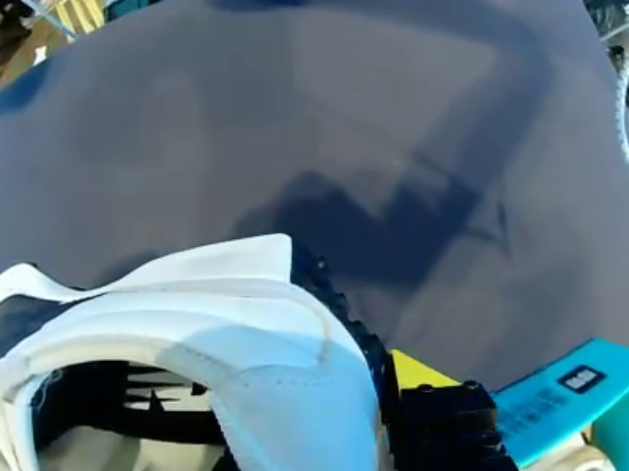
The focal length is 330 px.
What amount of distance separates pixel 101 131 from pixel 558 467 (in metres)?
0.81

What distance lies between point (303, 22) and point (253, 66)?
3.51 inches

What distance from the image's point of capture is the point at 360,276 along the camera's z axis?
364mm

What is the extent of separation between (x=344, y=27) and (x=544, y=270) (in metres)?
0.42

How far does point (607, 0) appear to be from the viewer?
0.94 m

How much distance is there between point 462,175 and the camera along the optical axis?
0.37m

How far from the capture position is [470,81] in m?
0.37

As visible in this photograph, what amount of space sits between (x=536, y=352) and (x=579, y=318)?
95 millimetres

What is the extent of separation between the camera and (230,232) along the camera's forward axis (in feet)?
1.18

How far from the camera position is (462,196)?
1.210 feet

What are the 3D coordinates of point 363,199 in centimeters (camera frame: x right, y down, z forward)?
(5.4, -4.0, 36.5)

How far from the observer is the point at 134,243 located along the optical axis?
0.36m

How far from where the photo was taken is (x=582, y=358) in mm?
342

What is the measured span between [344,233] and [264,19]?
294mm

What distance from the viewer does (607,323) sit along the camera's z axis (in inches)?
14.79

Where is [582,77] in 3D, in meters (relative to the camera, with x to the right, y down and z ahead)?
(0.441, -0.269, 0.379)

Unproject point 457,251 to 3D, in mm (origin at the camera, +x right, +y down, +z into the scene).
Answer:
(168, 20, 368)

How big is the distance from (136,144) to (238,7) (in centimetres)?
22.1
